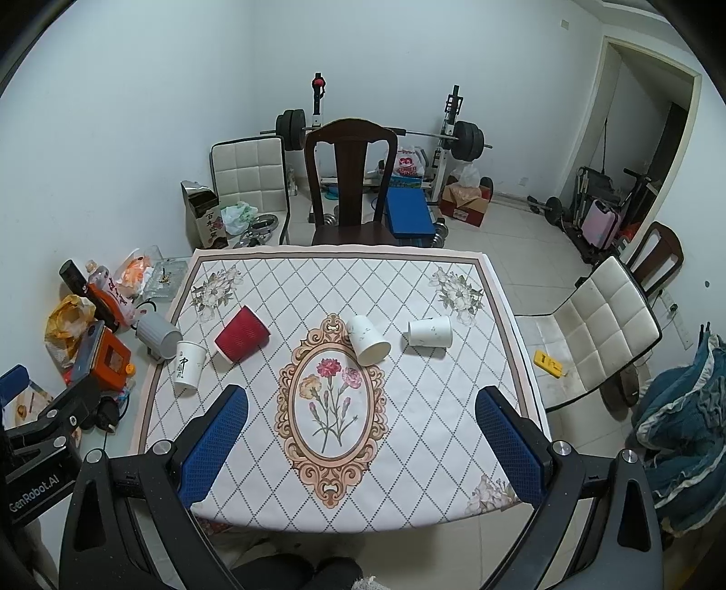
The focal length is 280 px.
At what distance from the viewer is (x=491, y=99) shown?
172.7 cm

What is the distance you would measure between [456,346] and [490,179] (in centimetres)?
231.8

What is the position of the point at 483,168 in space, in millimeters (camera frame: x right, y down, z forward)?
(1204, -1369, 2314)

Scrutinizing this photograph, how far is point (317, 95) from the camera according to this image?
1556mm

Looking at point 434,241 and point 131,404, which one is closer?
point 131,404

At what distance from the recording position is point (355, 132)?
1.086 m

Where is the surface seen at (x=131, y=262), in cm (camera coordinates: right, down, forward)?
(-72.8, -14.4, 65.9)

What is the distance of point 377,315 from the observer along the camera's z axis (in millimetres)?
664

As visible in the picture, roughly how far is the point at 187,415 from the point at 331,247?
59.2cm

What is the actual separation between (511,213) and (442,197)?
86.2 centimetres

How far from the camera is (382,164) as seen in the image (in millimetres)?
2109

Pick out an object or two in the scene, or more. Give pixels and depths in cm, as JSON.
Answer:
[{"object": "dark wooden chair", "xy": [350, 182], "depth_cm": 125.0}, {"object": "table", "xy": [454, 409], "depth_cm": 53.0}, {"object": "red cup", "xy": [242, 334], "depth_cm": 53.7}, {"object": "printed white cup", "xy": [187, 366], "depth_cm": 49.3}, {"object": "flower medallion", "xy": [334, 400], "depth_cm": 53.4}, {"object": "padded white chair", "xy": [590, 327], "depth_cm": 85.3}]

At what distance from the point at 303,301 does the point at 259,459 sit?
0.384 metres

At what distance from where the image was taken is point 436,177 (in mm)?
2129

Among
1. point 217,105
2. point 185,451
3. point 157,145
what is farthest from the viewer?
point 217,105

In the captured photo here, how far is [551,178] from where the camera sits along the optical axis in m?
2.294

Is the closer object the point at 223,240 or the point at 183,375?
the point at 183,375

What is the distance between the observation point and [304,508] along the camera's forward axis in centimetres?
39.7
